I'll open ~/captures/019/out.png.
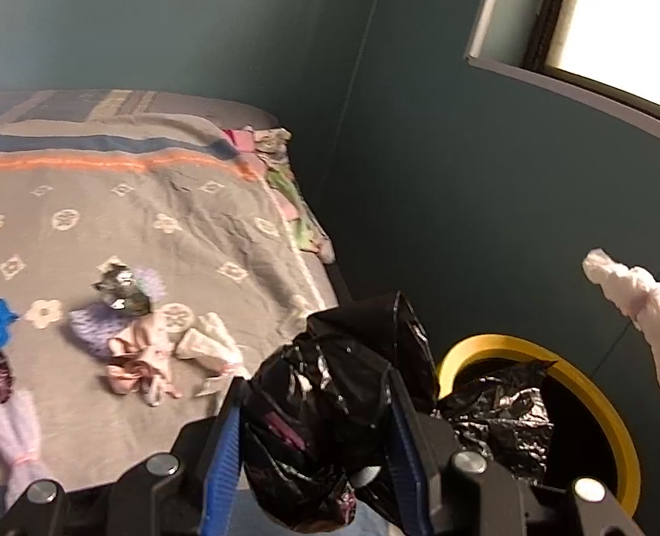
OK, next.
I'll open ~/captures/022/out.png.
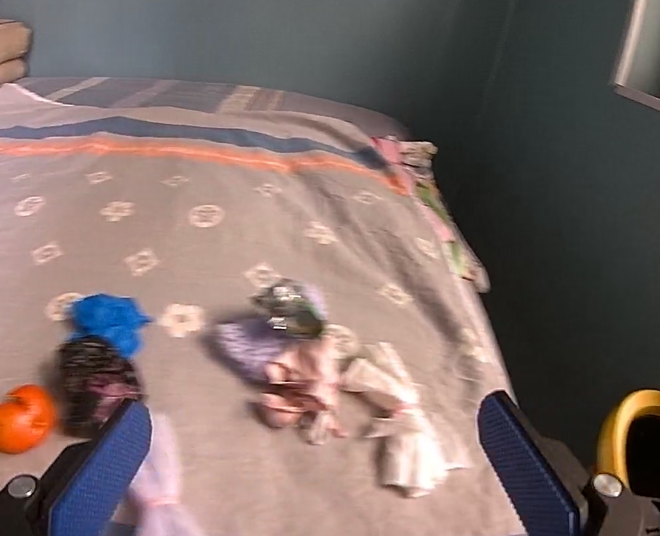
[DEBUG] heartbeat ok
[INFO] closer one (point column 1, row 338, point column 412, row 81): point column 1, row 338
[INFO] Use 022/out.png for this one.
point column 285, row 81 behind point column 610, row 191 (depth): 80.7 cm
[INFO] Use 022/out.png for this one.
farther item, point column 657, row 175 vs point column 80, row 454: point column 657, row 175
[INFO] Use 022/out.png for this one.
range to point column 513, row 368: 102.0 cm
